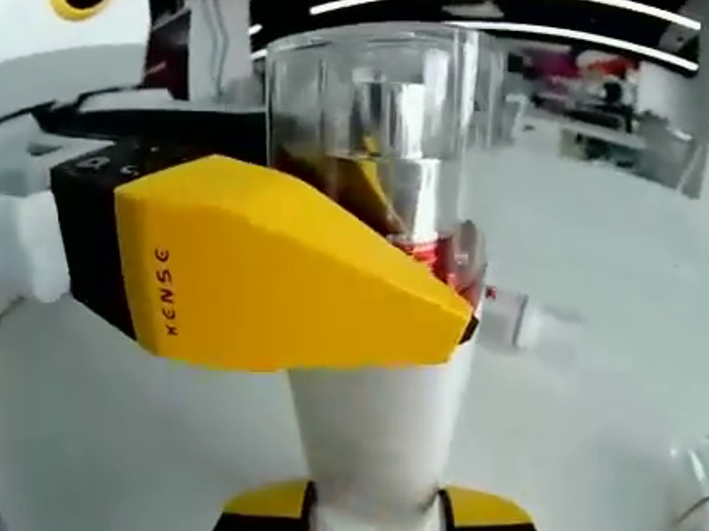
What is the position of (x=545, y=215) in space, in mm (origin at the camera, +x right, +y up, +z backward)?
(251, 73, -432)

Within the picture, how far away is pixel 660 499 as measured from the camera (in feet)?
0.336

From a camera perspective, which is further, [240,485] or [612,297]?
[612,297]

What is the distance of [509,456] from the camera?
0.484ft

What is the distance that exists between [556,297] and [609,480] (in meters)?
0.169

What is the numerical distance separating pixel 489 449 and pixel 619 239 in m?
0.367

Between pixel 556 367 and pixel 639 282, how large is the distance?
18.5 centimetres

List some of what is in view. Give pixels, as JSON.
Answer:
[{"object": "white pump bottle", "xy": [376, 422]}]

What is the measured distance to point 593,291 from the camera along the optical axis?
0.888 ft

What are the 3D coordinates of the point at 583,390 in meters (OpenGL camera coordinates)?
(0.138, -0.072, -0.178)

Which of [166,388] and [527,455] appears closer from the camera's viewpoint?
[527,455]

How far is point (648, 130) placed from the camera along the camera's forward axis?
2544 mm

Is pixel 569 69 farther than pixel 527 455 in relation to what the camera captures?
Yes

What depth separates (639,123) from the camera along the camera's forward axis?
8.634ft

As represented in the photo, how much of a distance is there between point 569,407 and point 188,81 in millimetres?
708

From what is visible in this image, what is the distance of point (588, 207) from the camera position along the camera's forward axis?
1.548 feet

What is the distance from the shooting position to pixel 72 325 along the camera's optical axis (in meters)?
0.286

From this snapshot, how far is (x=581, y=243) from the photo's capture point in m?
0.358
